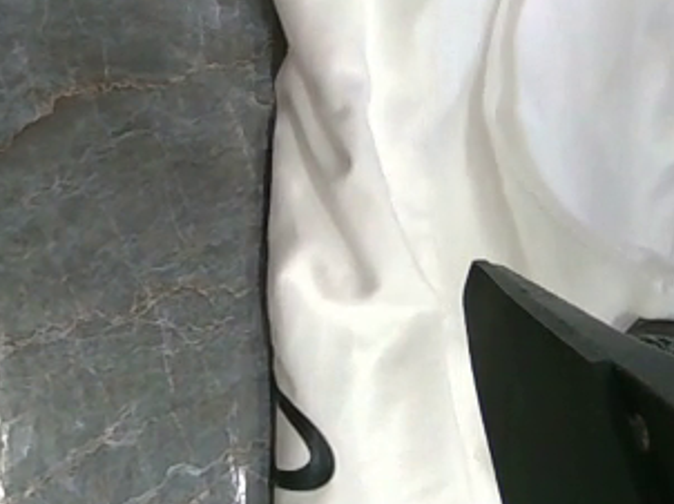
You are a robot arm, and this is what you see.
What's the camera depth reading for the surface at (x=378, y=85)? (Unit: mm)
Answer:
around 270 millimeters
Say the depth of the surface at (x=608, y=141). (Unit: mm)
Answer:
around 372 millimeters
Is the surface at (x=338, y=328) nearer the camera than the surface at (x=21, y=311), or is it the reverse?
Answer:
the surface at (x=21, y=311)
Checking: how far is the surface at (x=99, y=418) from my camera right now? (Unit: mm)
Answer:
around 238 millimeters
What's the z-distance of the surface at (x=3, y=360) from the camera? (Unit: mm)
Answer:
around 218 millimeters
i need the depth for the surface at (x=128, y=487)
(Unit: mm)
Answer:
around 246 millimeters
